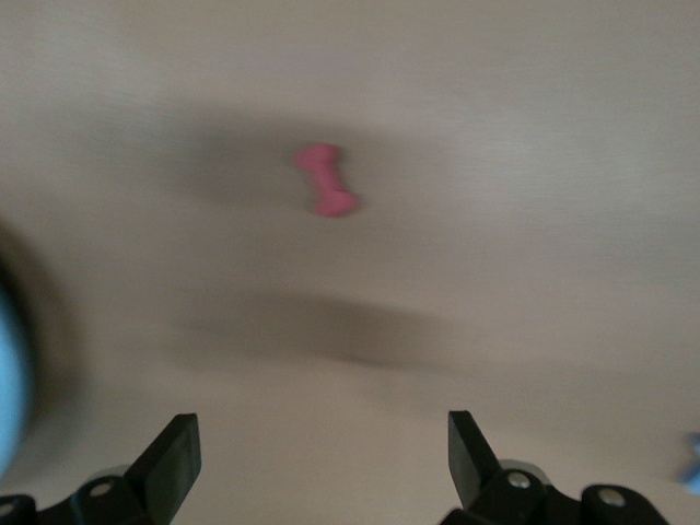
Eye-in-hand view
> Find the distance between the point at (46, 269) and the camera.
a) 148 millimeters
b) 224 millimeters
b
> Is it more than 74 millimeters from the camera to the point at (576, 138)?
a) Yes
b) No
a
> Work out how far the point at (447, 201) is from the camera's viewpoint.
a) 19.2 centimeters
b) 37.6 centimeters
a
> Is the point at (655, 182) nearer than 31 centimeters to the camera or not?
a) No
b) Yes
b
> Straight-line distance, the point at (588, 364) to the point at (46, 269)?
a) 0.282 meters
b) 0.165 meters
a
